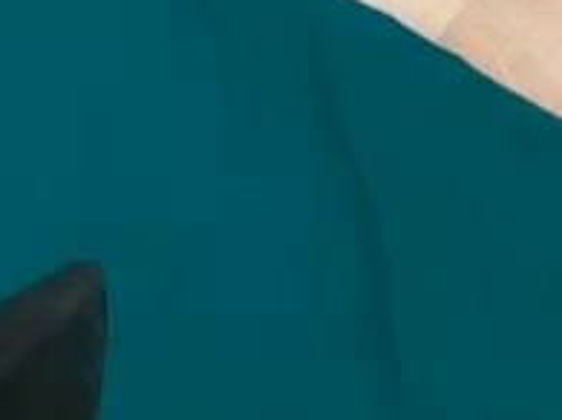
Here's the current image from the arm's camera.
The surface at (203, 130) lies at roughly 296 mm from the camera.
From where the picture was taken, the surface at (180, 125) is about 297 mm away.
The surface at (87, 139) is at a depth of 298 mm.
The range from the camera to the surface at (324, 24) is 301 mm.
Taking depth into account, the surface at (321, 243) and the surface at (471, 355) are 55 mm apart.
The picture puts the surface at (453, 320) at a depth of 281 mm.
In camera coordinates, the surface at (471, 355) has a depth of 279 mm.
